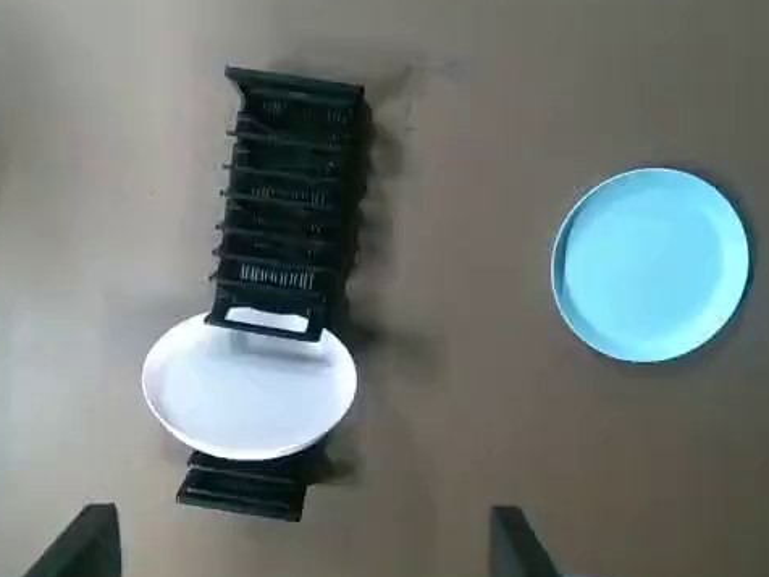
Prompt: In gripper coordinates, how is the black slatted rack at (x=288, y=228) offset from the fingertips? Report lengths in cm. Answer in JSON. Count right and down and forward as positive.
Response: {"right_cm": -4.4, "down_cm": -6.3, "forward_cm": 43.6}

